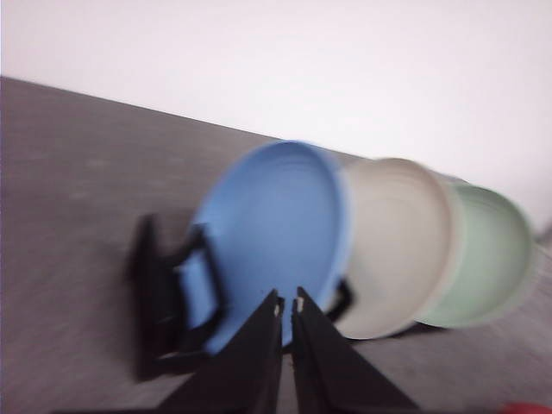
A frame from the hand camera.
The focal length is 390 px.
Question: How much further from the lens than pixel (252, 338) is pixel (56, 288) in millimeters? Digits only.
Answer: 265

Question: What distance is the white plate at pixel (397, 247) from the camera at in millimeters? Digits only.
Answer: 430

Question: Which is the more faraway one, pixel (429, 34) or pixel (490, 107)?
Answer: pixel (490, 107)

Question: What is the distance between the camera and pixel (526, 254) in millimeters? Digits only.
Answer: 470

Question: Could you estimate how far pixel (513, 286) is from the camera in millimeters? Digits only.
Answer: 462

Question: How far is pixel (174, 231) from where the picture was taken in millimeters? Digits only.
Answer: 477

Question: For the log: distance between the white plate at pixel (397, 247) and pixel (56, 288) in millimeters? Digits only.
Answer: 339

